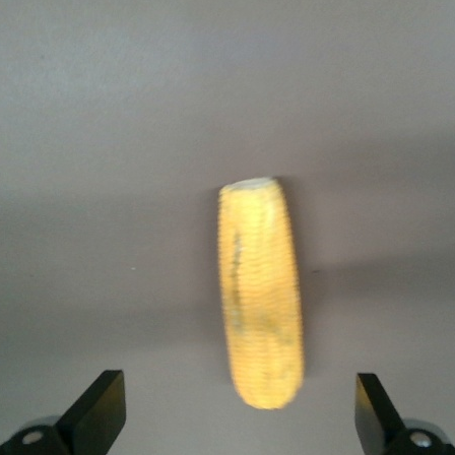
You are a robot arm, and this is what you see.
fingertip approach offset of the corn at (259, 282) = 72 mm
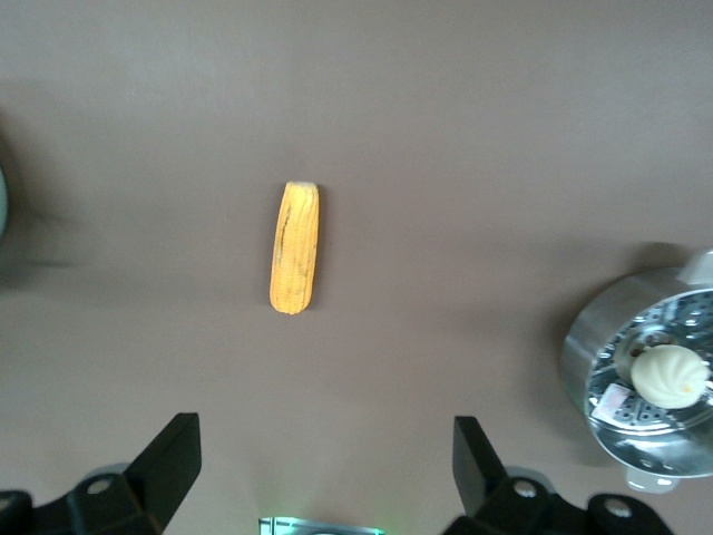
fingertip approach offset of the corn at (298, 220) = 328 mm
